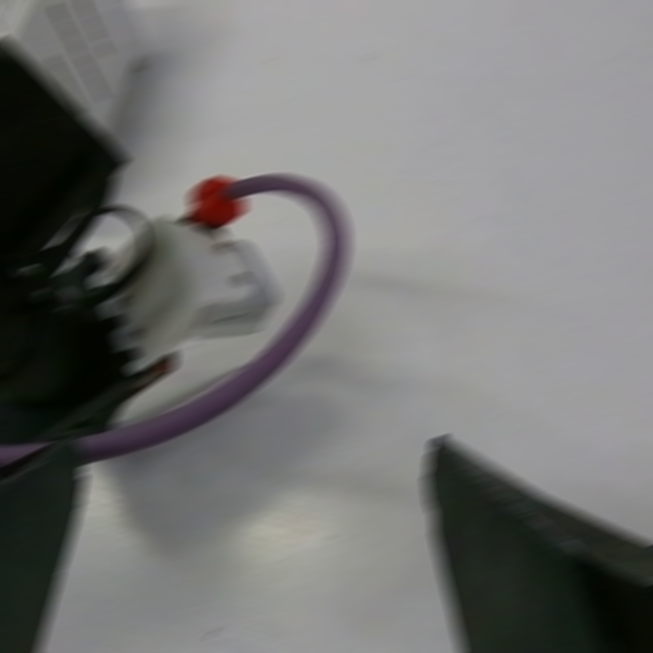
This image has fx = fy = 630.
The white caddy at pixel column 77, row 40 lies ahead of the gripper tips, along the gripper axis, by 39cm.
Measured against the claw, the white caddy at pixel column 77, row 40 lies left.
